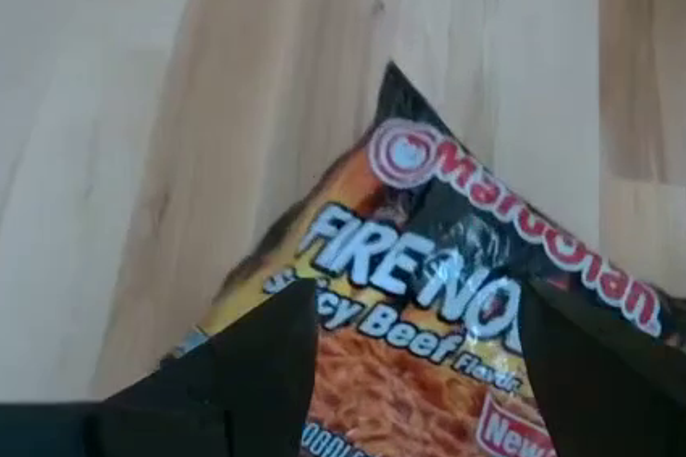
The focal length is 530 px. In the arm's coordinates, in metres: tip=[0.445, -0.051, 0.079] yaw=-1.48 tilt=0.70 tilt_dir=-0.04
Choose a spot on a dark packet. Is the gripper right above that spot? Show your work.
Dark packet: pixel (455, 322)
Going straight down, the gripper lands at: (398, 322)
Gap right in the picture: about 0.015 m
Gap up in the picture: about 0.001 m
Picture right, in the arm's axes = (cos(yaw), sin(yaw)) = (cos(-1.48), sin(-1.48)) = (0.091, -0.996)
Picture up, in the arm's axes = (-sin(yaw), cos(yaw)) = (0.996, 0.091)
Move = gap right * picture right + gap up * picture up = 0.015 * (0.091, -0.996) + 0.001 * (0.996, 0.091) = (0.002, -0.015) m
Target = tip + move = (0.445, -0.051) + (0.002, -0.015) = (0.447, -0.066) m
Distance to move = sqrt(0.002^2 + (-0.015)^2) = 0.015 m
Lined up (within 0.02 m)? 0.015 < 0.02, so yes
